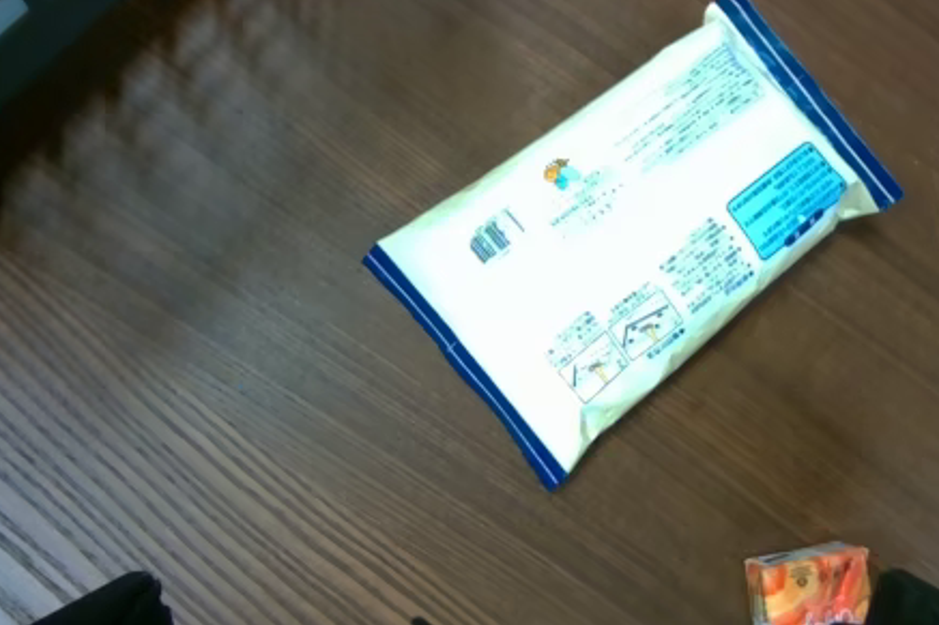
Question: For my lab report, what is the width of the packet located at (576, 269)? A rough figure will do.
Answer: approx. 0.12 m

